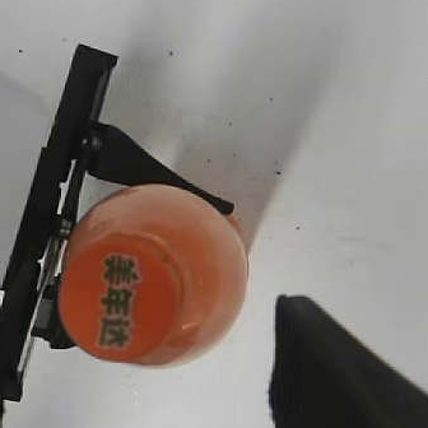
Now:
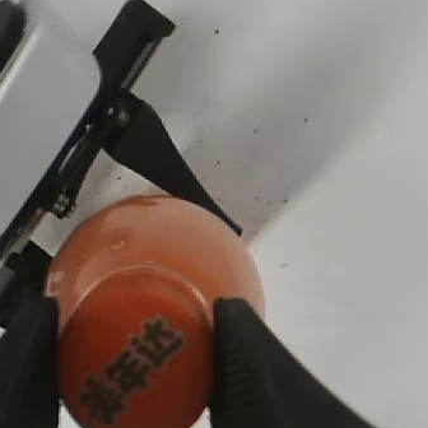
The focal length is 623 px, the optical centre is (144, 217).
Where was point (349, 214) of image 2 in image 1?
[339, 167]
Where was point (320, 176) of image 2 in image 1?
[301, 142]
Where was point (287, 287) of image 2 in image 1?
[306, 249]
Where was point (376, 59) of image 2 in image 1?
[314, 26]
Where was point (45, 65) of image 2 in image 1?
[1, 114]
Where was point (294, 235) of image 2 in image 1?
[296, 201]
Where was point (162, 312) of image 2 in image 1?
[117, 252]
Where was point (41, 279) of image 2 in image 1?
hidden
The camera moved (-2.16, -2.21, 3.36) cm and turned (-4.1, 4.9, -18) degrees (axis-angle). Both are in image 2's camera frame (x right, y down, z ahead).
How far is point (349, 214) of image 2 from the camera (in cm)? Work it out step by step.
In image 1: (339, 167)
Lens distortion: small
Corrected for the turn = (339, 167) rotated by (4.1, -4.9, 18) degrees = (296, 178)
Shift in x = 296 - 349 = -53 px
Pixels from centre = 296 - 144 = 152 px
Depth = (focal length · move right - pixels from centre · move ahead) / shift = (623 · (-2.16) - 152 · 3.36) / (-53) = (-1345.68 - 510.72) / (-53) = -1856.4 / (-53) = 35.0 cm
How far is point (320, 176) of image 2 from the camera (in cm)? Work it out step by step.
In image 1: (301, 142)
Lens distortion: small
Corrected for the turn = (301, 142) rotated by (4.1, -4.9, 18) degrees = (269, 143)
Shift in x = 269 - 320 = -51 px
Pixels from centre = 269 - 144 = 125 px
Depth = (focal length · move right - pixels from centre · move ahead) / shift = (623 · (-2.16) - 125 · 3.36) / (-51) = (-1345.68 - 420) / (-51) = -1765.68 / (-51) = 34.6 cm
